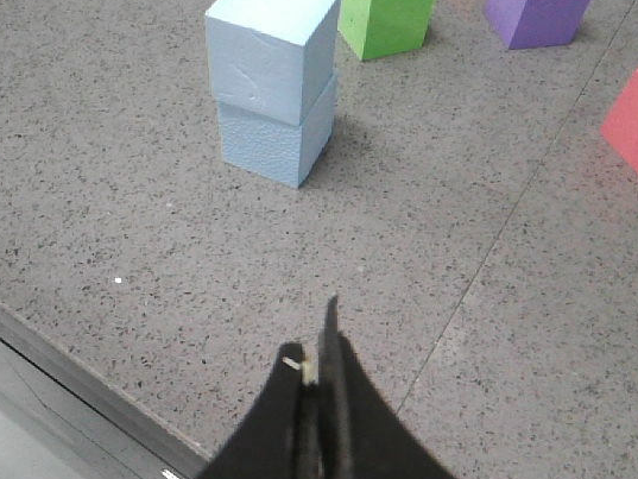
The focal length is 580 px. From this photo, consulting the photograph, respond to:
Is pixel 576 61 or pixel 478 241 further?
pixel 576 61

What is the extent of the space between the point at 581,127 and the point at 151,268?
13.51 inches

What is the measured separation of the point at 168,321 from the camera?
33.8 centimetres

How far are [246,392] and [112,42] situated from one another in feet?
1.069

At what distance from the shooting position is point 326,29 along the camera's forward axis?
337 millimetres

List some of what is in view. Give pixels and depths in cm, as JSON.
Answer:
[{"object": "green cube", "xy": [389, 2], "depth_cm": 45.8}]

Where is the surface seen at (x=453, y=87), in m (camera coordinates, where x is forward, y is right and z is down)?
(0.483, 0.110, -0.125)

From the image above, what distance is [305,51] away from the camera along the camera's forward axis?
316 mm

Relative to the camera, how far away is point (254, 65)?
33.4 cm

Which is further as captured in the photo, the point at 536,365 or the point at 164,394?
the point at 536,365

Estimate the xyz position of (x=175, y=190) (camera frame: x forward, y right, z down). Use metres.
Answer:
(0.396, -0.098, -0.033)

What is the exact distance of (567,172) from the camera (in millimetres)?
435

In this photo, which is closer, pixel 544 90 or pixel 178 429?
pixel 178 429

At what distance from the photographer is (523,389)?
1.087ft

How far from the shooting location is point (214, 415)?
0.309 meters

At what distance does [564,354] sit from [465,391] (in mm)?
67

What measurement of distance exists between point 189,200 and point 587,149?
30.0cm

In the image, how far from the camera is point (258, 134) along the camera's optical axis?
0.378 m
